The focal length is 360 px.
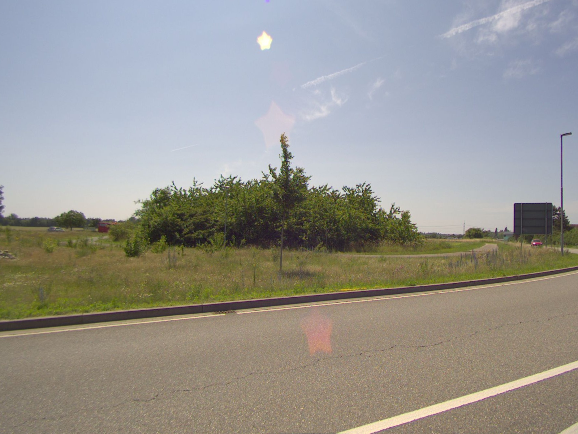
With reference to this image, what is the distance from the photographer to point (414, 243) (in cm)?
3384

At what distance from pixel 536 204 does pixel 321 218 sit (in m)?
21.6

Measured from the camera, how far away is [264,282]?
9.36 metres

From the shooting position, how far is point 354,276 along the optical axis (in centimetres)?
1178

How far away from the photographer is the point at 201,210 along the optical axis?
1490 inches

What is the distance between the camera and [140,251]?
63.7ft

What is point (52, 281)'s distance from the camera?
997cm

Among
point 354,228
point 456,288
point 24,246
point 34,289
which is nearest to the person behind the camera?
point 34,289

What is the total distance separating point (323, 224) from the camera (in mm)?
32351

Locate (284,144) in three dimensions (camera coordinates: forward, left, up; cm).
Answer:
(1519, 17, 294)

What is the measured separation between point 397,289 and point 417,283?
32.5 inches

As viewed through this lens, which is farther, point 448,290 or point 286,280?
point 286,280

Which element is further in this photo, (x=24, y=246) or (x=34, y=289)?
(x=24, y=246)

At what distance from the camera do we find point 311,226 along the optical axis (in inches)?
1337

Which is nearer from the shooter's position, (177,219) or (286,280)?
(286,280)

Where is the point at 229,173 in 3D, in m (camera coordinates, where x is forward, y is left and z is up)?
(43.63, 7.20, 5.08)

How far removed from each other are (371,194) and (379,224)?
460 centimetres

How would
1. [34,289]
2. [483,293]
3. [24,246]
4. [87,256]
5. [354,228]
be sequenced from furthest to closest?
[354,228], [24,246], [87,256], [483,293], [34,289]

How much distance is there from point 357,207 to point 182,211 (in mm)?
18622

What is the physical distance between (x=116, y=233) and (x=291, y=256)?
37.1m

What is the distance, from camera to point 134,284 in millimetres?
9829

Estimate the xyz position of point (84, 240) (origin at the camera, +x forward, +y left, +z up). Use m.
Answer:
(21.28, 11.77, -1.30)

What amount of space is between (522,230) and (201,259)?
32.5m
